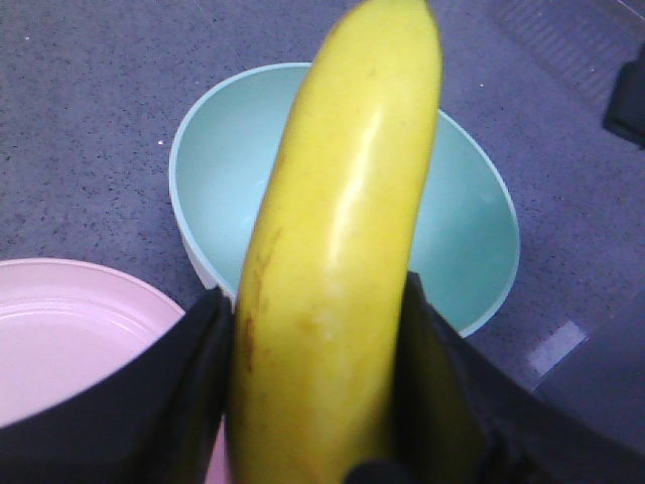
[request] What distance separates the surface at (116, 57) from the camera? Measure in mm. Leave out the unit.
[reply] 411
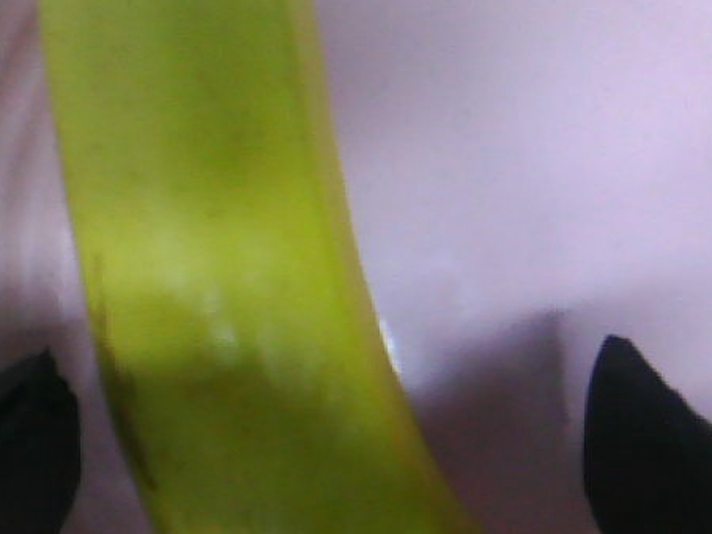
[request] What distance separates the surface at (248, 397) from the camera? Measure in mm. Leave out the unit.
[reply] 93
